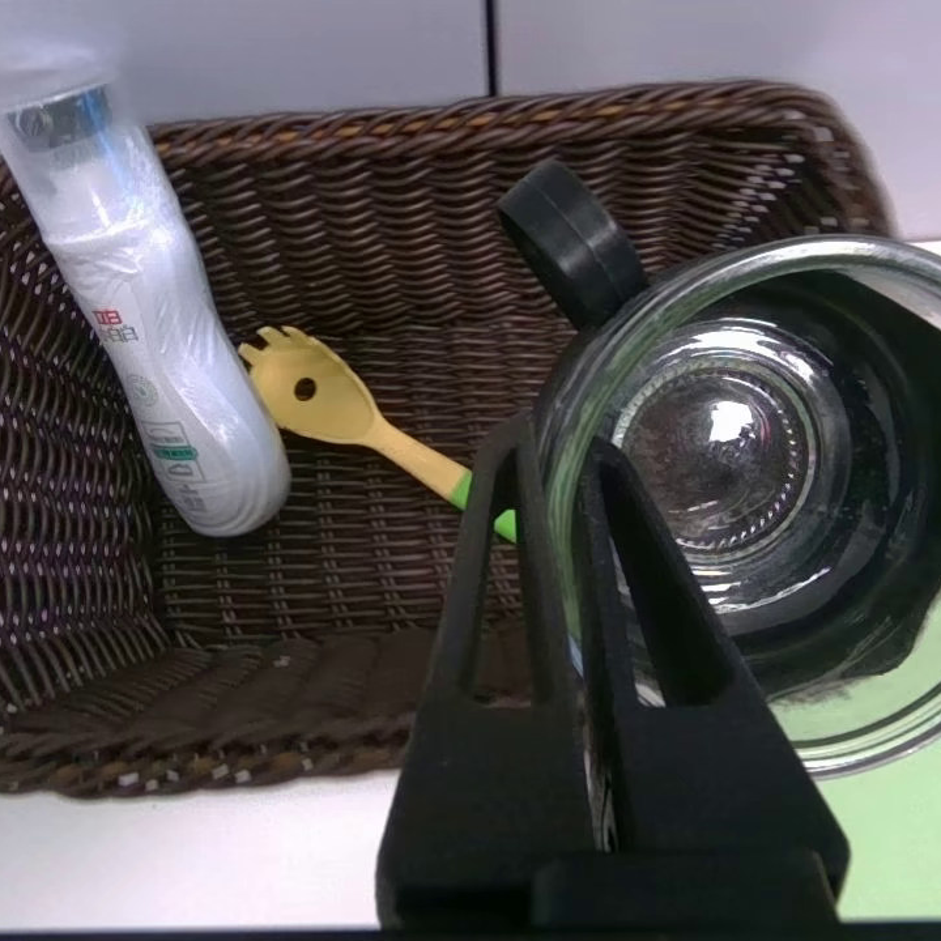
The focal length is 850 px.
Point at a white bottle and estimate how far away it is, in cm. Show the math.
Location: (73, 139)
Edge pixels: (50, 94), (257, 525)
Span in pixels = sqrt((257 - 50)**2 + (525 - 94)**2) = 478 px
Physical span ~ 14.7 cm
Depth = focal length * physical span / span in pixels = 850 * 14.7 / 478 = 26.1 cm
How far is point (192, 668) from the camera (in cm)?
29.8
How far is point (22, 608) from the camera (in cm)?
26.5
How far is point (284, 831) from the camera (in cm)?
31.2
